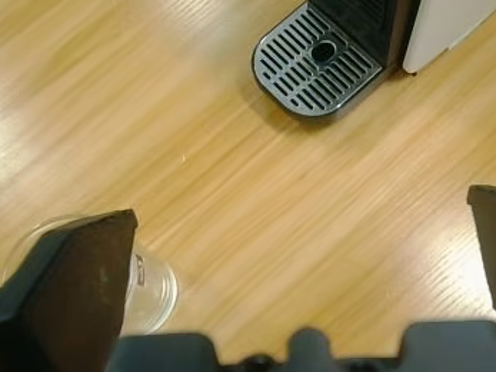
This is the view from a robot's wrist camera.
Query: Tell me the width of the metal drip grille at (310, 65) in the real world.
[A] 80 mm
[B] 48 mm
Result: A
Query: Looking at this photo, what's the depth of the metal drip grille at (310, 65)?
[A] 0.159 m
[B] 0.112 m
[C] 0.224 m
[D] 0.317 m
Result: D
